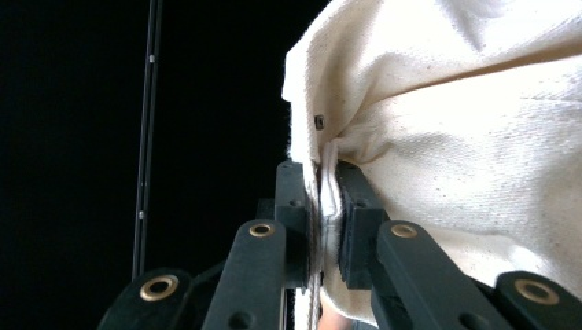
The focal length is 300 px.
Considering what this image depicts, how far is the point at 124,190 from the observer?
1024 mm

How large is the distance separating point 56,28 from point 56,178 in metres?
0.46

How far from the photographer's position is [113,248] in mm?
1036

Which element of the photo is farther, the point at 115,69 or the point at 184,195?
the point at 184,195

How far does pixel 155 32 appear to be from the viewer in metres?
1.00

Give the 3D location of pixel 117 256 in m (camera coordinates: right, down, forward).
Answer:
(-0.610, 0.323, 1.045)

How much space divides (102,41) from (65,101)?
220mm

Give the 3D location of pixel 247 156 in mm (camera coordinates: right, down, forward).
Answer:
(-172, -35, 1203)

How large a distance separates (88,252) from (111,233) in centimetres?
9.4

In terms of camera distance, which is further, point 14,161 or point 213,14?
point 213,14

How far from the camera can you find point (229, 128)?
1159 millimetres

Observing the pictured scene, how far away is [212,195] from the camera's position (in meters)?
1.16

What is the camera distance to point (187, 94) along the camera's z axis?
1.08 meters

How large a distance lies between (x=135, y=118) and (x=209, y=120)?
0.818 ft

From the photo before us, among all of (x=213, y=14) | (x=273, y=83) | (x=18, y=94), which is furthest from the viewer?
(x=273, y=83)

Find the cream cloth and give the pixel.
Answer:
(445,117)

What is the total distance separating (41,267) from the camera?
0.96 meters

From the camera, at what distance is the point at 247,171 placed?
1.21 metres
